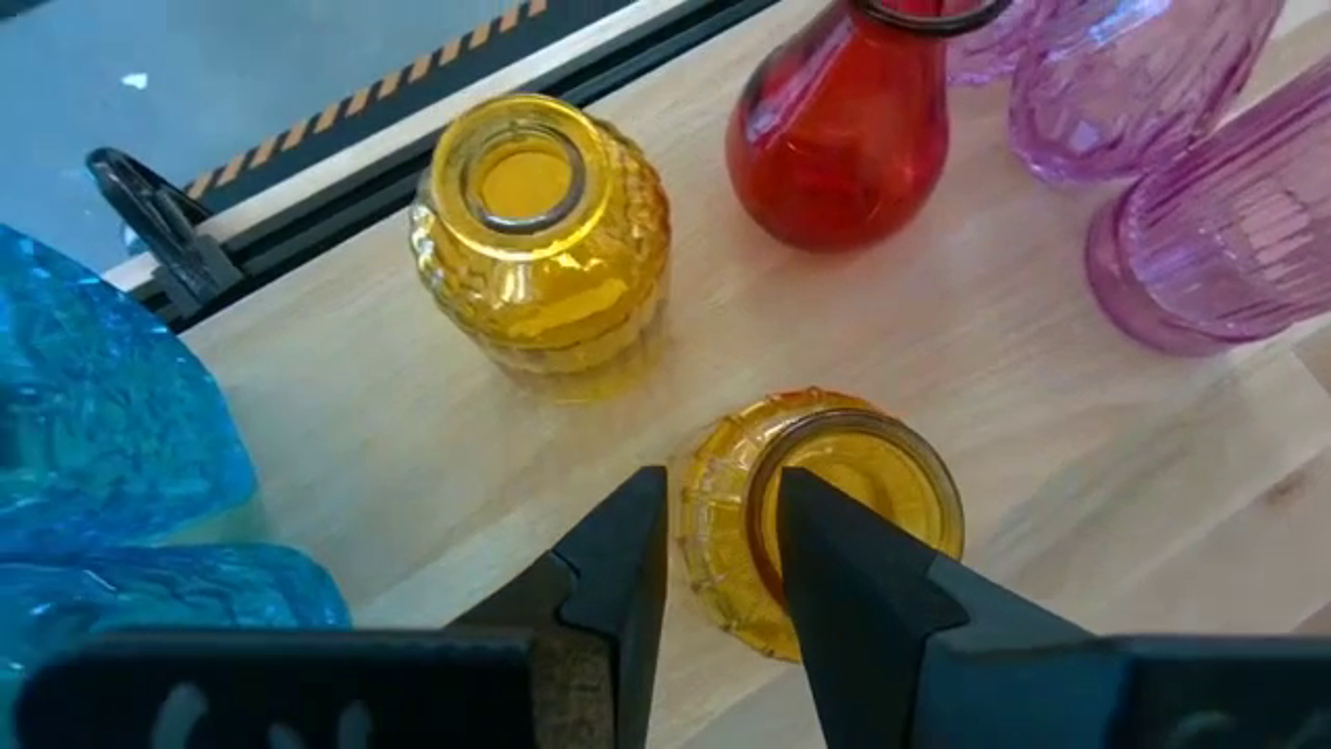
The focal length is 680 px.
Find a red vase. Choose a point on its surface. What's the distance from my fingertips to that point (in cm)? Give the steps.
Where the fingertips would meet: pixel (732, 497), depth ≈ 11.0 cm
Red vase: pixel (839, 123), depth ≈ 17.9 cm
Forward = object depth − fingertip depth = 17.9 − 11.0 = 6.9 cm
Right of the fingertips ≈ 3.5 cm
Down from the fingertips ≈ -8.7 cm
Total distance = √(forward² + right² + down²) = √(6.9² + 3.5² + (-8.7)²) = 11.6 cm
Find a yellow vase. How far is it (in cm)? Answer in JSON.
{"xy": [543, 209], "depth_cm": 13.5}
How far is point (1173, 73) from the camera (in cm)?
18.5
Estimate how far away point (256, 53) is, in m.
1.26
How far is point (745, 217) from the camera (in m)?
0.24
